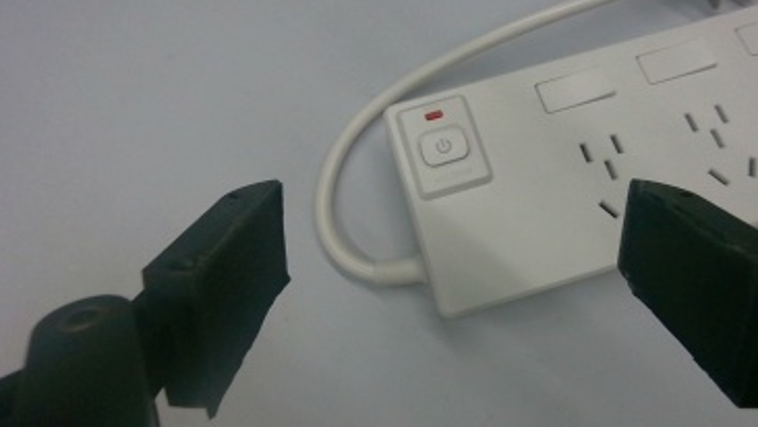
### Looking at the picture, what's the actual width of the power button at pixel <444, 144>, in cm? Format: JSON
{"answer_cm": 1.8}

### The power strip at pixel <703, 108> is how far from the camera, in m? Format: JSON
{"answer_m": 0.175}

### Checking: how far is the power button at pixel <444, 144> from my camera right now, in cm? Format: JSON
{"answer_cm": 17.5}

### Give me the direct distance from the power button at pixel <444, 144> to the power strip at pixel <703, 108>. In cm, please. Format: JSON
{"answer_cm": 10.3}

